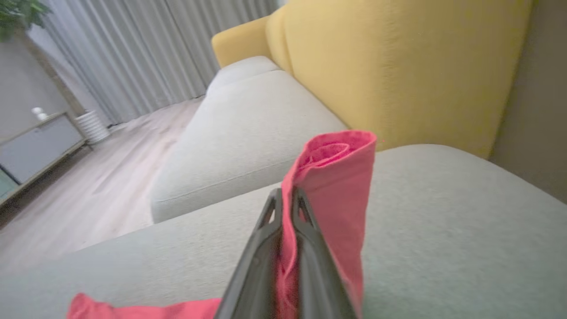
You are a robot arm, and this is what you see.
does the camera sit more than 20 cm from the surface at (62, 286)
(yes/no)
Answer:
yes
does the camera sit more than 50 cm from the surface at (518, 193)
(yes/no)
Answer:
no
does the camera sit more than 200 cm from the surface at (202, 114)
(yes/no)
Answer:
no
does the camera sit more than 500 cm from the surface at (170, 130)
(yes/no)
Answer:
no
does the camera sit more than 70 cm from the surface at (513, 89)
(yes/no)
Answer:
no
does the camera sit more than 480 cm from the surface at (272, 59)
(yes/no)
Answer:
no
